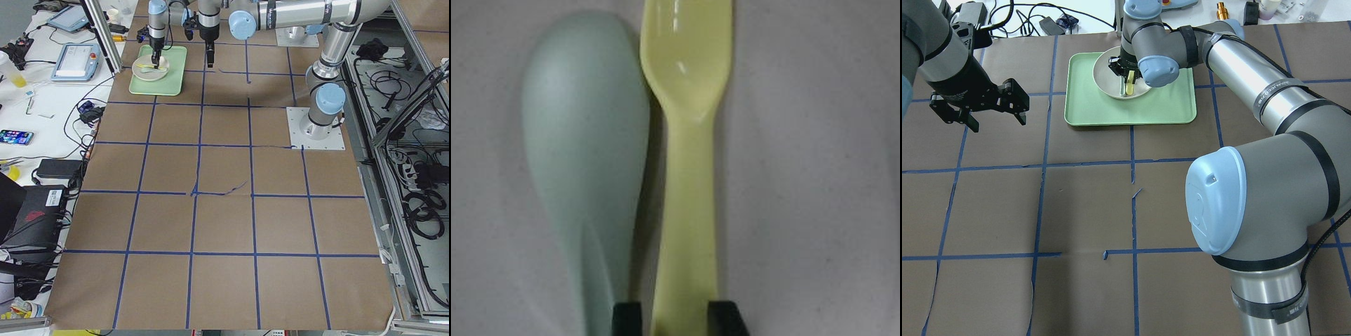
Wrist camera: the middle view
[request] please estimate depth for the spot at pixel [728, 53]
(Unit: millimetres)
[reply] 160 mm, roughly.
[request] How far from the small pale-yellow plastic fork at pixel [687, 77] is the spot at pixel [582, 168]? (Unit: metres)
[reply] Estimated: 0.038 m.
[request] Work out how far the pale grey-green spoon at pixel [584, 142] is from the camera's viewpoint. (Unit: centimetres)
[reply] Close to 15.4 cm.
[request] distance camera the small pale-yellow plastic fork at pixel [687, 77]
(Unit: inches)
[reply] Roughly 6.3 in from the viewpoint.
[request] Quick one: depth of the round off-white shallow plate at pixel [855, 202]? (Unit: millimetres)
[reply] It's roughly 165 mm from the lens.
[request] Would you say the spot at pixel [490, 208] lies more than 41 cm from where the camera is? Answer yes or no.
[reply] no
